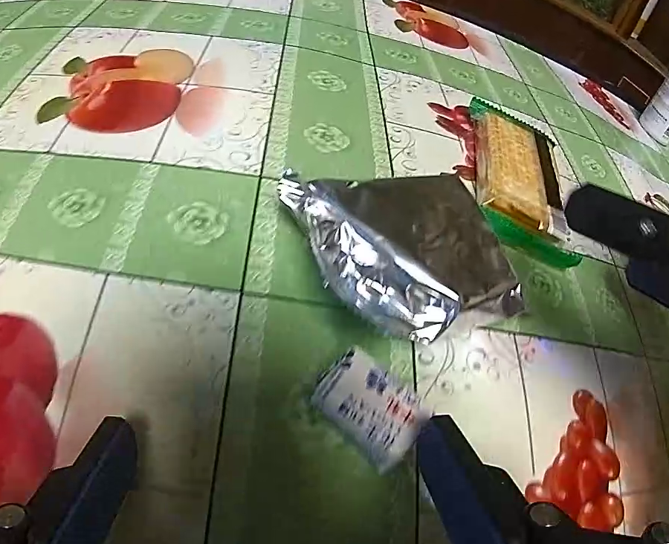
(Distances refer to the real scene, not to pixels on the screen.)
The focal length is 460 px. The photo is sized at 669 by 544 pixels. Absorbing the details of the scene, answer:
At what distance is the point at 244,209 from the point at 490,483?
13.0 cm

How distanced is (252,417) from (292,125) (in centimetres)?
14.3

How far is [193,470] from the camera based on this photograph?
11.3cm

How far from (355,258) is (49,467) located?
0.11m

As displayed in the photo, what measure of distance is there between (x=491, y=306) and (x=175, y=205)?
121 mm

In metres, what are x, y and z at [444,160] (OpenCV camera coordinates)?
(0.059, -0.059, 0.234)

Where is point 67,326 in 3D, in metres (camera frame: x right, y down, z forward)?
(-0.083, 0.016, 0.126)

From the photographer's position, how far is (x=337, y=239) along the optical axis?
0.14m

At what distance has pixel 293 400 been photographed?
13.4 cm

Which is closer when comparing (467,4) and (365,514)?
(365,514)

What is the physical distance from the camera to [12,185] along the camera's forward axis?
0.15 m

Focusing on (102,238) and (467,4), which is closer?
(102,238)

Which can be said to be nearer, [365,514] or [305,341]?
[365,514]

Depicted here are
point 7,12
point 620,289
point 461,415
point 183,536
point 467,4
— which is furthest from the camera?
point 467,4

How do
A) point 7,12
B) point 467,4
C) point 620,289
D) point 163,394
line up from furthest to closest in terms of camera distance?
1. point 467,4
2. point 7,12
3. point 620,289
4. point 163,394

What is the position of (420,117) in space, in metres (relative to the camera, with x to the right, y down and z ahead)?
(0.051, -0.090, 0.254)

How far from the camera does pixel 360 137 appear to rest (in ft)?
0.73

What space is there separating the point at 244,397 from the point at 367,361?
3.8cm

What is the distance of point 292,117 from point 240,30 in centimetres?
10.8

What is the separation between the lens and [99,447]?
0.292 ft

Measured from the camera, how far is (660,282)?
0.17 metres

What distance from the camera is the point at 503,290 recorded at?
153 millimetres

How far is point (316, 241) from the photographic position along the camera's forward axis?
148 millimetres
